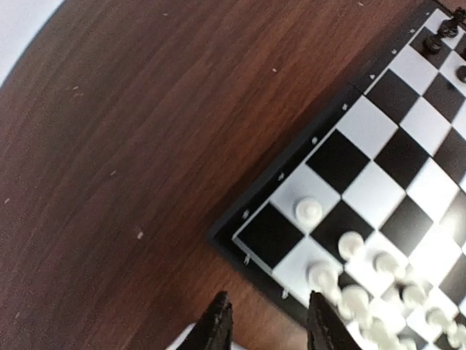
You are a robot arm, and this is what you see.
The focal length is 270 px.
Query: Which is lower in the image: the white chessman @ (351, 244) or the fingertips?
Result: In the image, the fingertips appear lower than the white chessman @ (351, 244).
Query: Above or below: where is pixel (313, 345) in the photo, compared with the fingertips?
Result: In the photo, pixel (313, 345) is below the fingertips.
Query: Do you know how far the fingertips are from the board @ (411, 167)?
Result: I'd put it at 12.9 cm.
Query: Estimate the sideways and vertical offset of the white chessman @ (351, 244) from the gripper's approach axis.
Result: It's 4.9 cm right and 2.3 cm down in the gripper's frame.
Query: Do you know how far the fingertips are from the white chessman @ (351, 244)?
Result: I'd put it at 8.0 cm.
